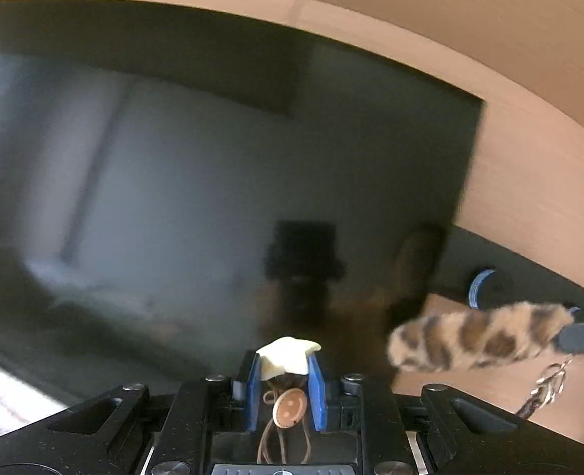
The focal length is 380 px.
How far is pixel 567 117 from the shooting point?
389 mm

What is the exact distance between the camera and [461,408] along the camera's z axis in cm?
8.3

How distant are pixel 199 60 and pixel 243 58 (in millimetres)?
39

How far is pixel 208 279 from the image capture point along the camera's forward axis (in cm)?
30.6

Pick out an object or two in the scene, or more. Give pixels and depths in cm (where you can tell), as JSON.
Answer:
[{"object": "blue ring", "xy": [487, 286]}, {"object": "round tan tag", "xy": [289, 408]}, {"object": "small cream soft charm", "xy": [288, 354], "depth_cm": 14.1}, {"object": "large dark TV screen", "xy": [180, 190], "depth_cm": 30.3}]

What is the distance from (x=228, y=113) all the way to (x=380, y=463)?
29.0cm

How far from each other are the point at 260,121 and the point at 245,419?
9.96 inches

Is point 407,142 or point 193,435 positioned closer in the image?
point 193,435

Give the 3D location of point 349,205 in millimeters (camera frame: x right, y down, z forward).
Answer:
(47, -26, 303)

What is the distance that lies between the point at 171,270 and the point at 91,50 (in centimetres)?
23.2

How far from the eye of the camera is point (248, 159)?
0.302 metres

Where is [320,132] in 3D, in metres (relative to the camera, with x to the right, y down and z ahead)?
(0.023, -0.087, 0.302)

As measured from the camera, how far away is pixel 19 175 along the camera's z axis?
11.82 inches

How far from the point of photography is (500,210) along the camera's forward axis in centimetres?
41.1

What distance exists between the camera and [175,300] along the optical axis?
12.10 inches

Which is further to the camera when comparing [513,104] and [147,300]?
[513,104]

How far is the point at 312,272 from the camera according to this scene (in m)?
0.305
